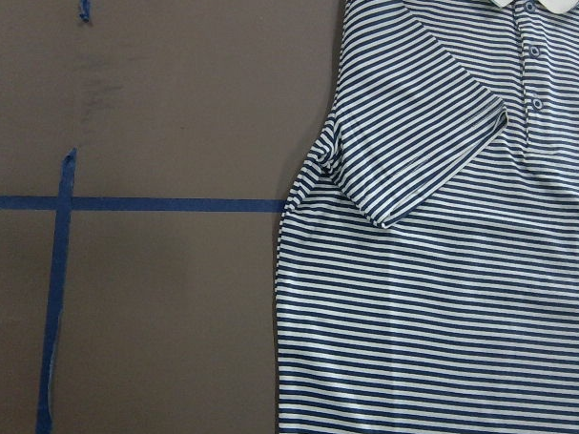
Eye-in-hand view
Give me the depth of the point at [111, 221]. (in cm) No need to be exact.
About 32 centimeters.

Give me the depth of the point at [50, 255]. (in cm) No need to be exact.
About 31 centimeters.

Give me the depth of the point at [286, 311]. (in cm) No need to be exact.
About 32 centimeters.

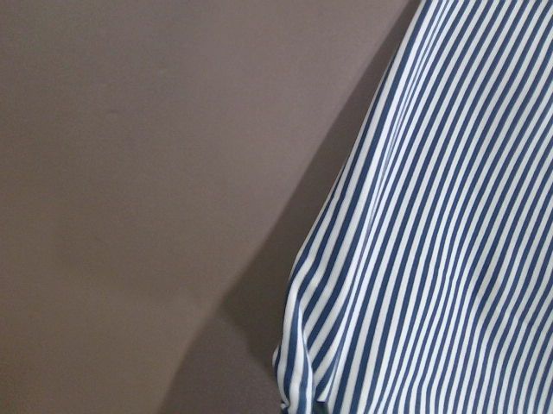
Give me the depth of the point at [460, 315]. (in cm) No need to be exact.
About 22 centimeters.

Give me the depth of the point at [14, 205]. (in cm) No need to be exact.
About 20 centimeters.

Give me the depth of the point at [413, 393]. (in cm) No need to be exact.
About 21 centimeters.

